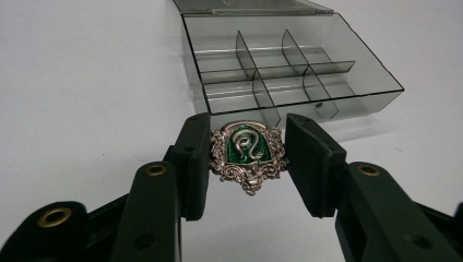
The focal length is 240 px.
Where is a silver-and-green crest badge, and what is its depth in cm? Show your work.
Location: (248, 162)
Edges: (212, 158), (283, 158)
Size in the image = 283 − 212 = 71 px
Actual size ≈ 3.1 cm
Distance = focal length × actual size ÷ size in the image = 240 × 3.1 ÷ 71 = 10.5 cm
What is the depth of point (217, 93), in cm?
22.8
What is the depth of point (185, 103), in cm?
22.1
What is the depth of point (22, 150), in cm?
17.2
